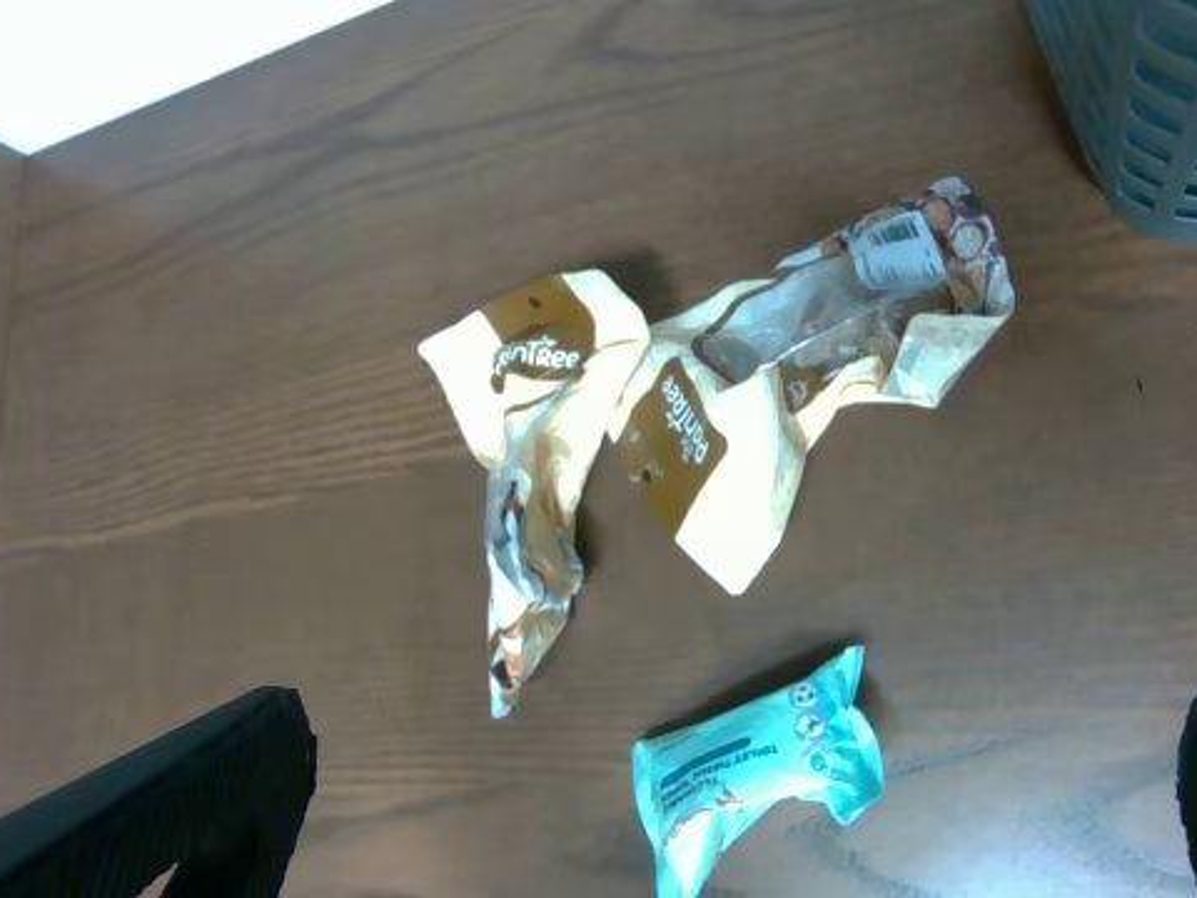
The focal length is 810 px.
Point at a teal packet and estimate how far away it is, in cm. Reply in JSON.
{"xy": [791, 747], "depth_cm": 33.9}
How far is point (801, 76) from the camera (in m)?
0.458
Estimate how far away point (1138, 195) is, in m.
0.339
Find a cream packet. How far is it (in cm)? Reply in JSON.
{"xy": [864, 328], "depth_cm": 37.4}
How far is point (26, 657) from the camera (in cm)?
56.1
